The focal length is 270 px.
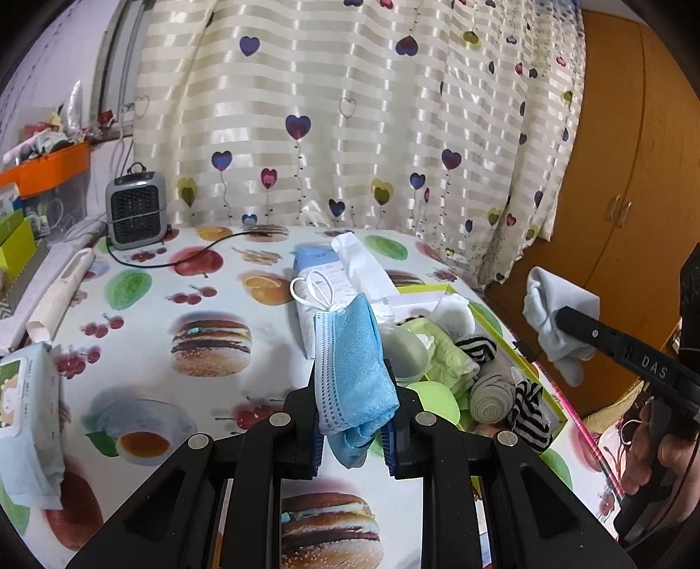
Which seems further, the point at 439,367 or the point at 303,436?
the point at 439,367

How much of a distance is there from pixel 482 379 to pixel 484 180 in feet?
2.575

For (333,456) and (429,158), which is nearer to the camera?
(333,456)

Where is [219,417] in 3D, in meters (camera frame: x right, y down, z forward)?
(-0.116, 0.107, 0.203)

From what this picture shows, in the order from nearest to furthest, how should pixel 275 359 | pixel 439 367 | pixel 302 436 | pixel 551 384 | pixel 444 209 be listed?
pixel 302 436, pixel 439 367, pixel 275 359, pixel 551 384, pixel 444 209

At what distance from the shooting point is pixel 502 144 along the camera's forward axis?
0.687 meters

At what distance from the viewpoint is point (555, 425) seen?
8.87 inches

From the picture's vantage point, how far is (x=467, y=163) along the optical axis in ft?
2.346

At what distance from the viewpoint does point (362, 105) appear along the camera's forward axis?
0.524 m

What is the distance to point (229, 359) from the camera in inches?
10.15

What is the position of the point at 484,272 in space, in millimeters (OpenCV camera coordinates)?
(571, -107, 1033)

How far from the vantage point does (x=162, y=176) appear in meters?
0.354

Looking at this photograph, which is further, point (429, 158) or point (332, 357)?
point (429, 158)

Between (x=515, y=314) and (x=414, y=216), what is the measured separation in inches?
26.28

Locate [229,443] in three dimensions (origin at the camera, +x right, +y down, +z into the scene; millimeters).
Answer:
(-38, 46, 70)

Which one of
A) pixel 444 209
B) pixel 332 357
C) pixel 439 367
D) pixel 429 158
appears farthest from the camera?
pixel 444 209

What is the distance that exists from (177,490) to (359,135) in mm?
699

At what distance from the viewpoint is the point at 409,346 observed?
0.802 feet

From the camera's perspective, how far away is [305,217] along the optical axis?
69.1 cm

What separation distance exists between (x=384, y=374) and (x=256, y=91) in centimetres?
62.4

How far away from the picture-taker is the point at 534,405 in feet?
0.685

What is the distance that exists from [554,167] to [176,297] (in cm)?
114.1

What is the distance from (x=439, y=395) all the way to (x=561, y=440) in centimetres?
23.0
